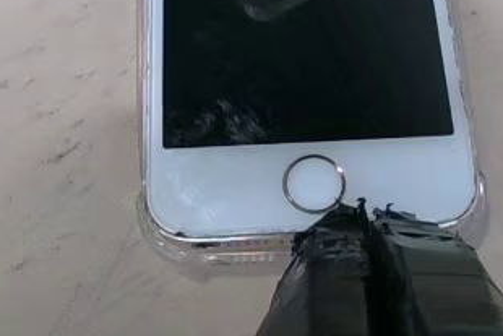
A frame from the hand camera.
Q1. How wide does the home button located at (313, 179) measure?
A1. 11mm.

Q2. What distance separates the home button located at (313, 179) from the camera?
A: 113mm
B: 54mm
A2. A: 113mm

